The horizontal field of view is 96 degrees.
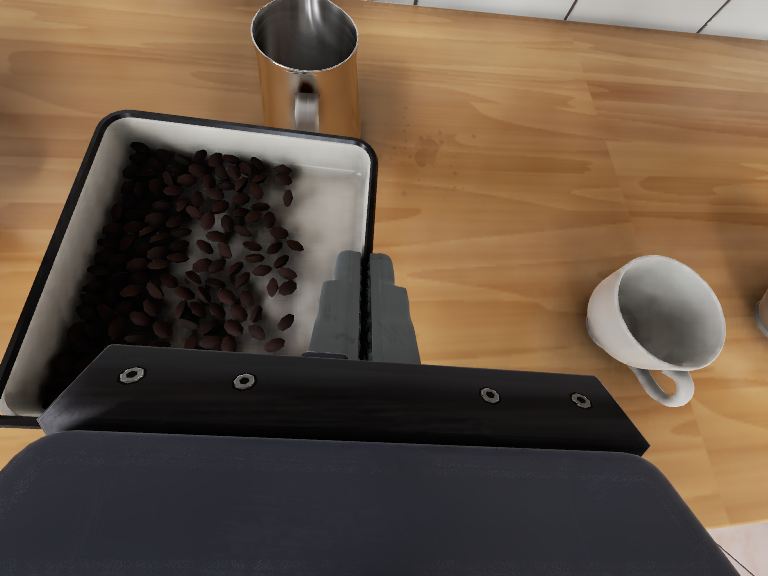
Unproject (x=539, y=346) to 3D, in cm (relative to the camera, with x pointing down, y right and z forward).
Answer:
(5.0, 13.4, 29.8)

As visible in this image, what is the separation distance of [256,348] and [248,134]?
0.348 ft

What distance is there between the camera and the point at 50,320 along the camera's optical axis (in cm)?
14.1

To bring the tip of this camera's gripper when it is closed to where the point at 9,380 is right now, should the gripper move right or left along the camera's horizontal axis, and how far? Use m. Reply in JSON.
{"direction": "left", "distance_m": 0.127}

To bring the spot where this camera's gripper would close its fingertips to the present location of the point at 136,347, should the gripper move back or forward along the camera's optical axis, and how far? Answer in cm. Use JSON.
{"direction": "back", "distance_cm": 9.1}

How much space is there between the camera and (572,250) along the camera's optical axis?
1.096ft

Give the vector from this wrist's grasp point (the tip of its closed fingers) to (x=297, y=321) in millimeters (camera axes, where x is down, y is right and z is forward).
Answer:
(24, -32, 4)

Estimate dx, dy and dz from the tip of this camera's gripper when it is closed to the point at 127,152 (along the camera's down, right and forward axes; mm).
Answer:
(-62, -123, 15)

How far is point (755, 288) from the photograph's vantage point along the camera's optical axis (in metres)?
0.347

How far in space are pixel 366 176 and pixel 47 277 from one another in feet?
0.484

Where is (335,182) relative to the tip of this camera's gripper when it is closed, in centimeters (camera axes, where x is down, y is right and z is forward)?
(-5.1, -1.8, 3.2)

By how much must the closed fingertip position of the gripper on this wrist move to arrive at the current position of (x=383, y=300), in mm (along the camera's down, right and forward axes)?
(13, 10, -40)

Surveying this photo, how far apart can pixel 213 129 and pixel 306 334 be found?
112 mm

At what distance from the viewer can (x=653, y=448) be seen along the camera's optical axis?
282 millimetres

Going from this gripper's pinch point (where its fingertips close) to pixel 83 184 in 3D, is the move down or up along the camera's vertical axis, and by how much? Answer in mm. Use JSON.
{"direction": "up", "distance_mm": 38}

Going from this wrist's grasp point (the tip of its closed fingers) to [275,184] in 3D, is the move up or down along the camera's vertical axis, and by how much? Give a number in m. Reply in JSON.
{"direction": "up", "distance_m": 0.049}

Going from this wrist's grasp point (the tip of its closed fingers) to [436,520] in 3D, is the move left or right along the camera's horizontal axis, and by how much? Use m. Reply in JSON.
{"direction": "right", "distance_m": 0.017}

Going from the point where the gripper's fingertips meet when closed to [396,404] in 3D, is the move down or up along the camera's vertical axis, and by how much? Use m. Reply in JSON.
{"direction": "down", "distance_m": 0.031}

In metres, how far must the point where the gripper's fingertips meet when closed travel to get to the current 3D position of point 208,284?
0.072

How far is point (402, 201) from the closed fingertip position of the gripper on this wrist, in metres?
0.182
